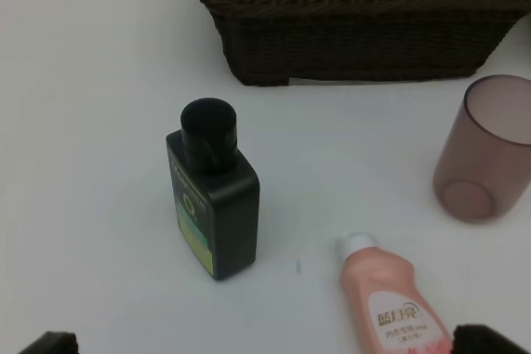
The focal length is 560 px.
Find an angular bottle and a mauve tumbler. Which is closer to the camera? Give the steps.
Angular bottle: at (214, 201), depth ≈ 34.0 cm
Mauve tumbler: at (489, 146), depth ≈ 37.9 cm
Depths: 34.0 < 37.9
Closer: angular bottle
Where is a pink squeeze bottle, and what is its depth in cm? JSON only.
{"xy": [391, 323], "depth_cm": 37.0}
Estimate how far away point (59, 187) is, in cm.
47.4
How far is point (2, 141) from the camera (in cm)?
50.2
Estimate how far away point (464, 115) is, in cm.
39.1
